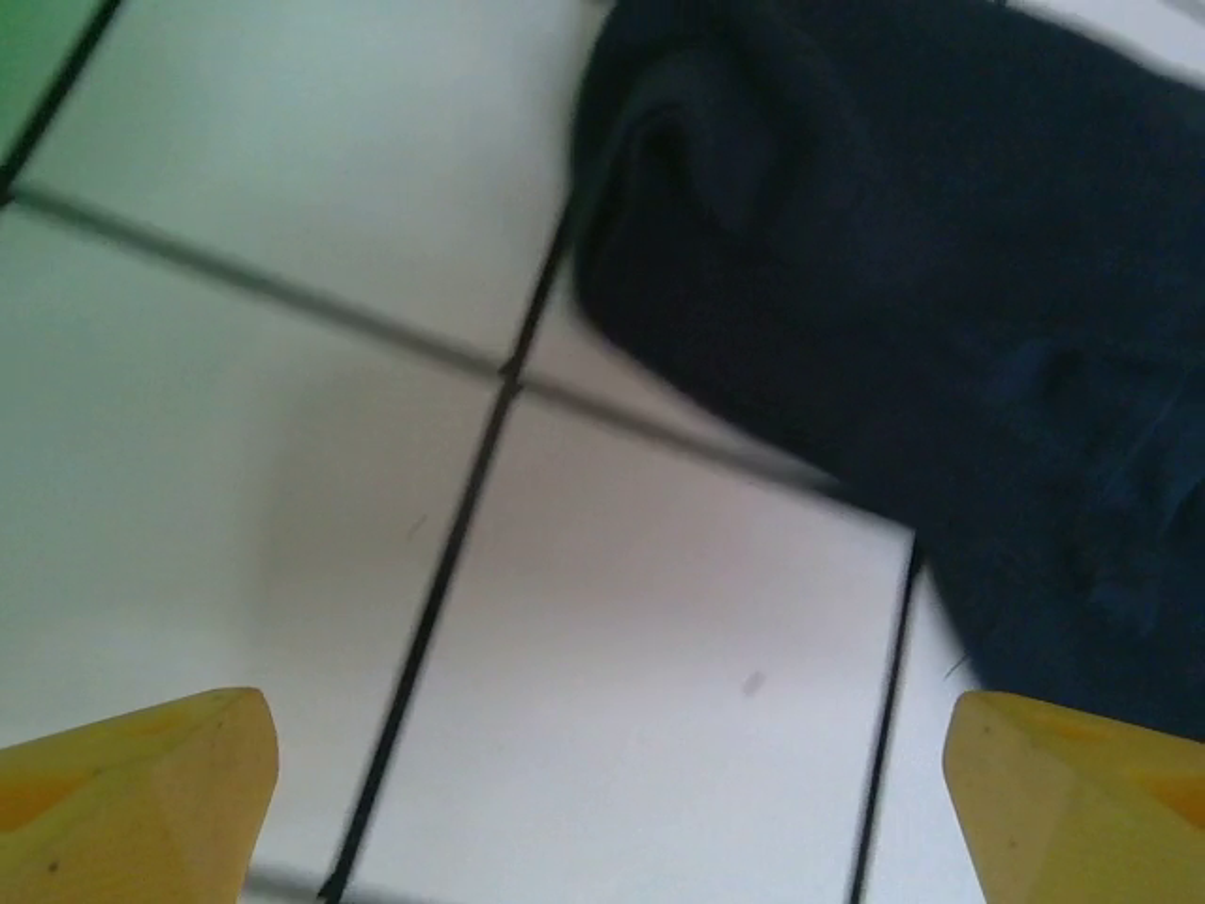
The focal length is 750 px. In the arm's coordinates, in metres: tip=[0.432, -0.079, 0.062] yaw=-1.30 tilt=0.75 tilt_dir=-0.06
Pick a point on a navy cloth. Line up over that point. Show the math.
Navy cloth: at (897, 230)
Going straight down, the gripper lands at: (529, 698)
Error right in the picture ≈ 0.085 m
Error up in the picture ≈ 0.108 m
Picture right, in the arm's axes = (cos(yaw), sin(yaw)) = (cos(-1.30), sin(-1.30)) = (0.267, -0.964)
Picture up, in the arm's axes = (-sin(yaw), cos(yaw)) = (0.964, 0.267)
Move = error right * picture right + error up * picture up = 0.085 * (0.267, -0.964) + 0.108 * (0.964, 0.267) = (0.127, -0.053) m
Goal = tip + move = (0.432, -0.079) + (0.127, -0.053) = (0.559, -0.132) m
Length of the move = sqrt(0.127^2 + (-0.053)^2) = 0.138 m
Lined up before moving (within 0.02 m)? 0.138 >= 0.02, so no
